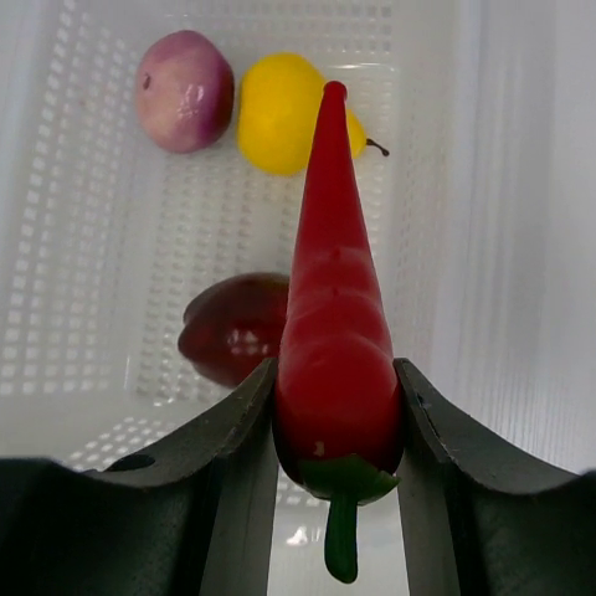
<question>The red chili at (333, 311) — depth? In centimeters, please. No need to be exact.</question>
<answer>13 centimeters</answer>
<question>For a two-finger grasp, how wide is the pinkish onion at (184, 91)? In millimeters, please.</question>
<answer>63 millimeters</answer>
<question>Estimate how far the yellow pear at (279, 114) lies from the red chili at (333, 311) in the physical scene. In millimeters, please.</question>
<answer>211 millimeters</answer>
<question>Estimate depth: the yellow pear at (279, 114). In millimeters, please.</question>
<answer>300 millimeters</answer>
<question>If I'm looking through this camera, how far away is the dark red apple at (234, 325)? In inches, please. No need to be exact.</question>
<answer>11 inches</answer>
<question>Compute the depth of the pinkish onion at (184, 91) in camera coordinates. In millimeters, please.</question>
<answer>309 millimeters</answer>
